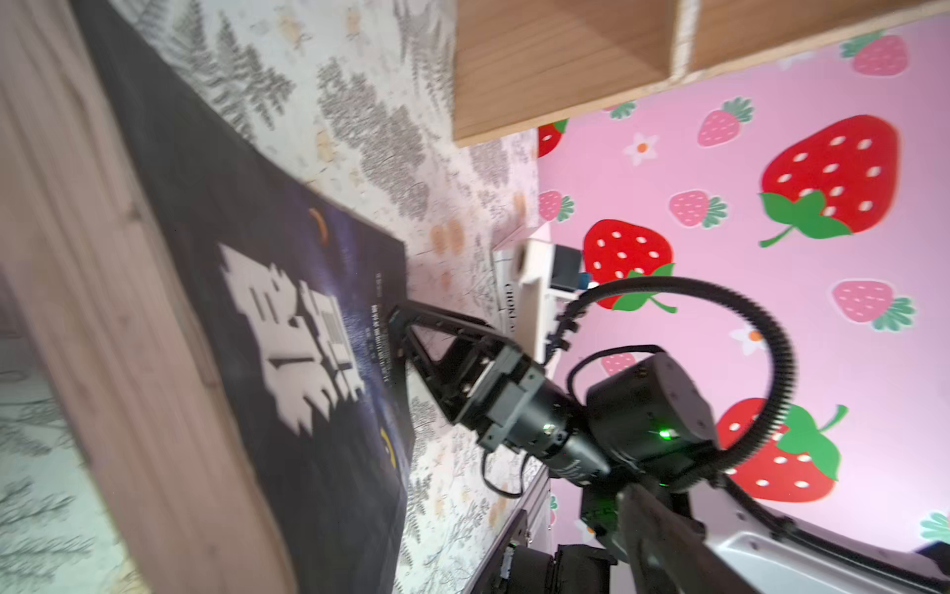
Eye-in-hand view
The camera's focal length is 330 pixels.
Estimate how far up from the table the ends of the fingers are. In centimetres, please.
13 centimeters
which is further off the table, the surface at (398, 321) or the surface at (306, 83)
the surface at (398, 321)
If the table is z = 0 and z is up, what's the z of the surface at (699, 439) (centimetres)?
21 centimeters
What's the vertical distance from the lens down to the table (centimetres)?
17 centimeters
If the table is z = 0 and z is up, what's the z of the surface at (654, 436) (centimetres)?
18 centimeters
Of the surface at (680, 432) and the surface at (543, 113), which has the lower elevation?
the surface at (543, 113)
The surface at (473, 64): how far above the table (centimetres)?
2 centimeters
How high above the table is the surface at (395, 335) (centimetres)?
2 centimeters
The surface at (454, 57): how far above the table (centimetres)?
0 centimeters
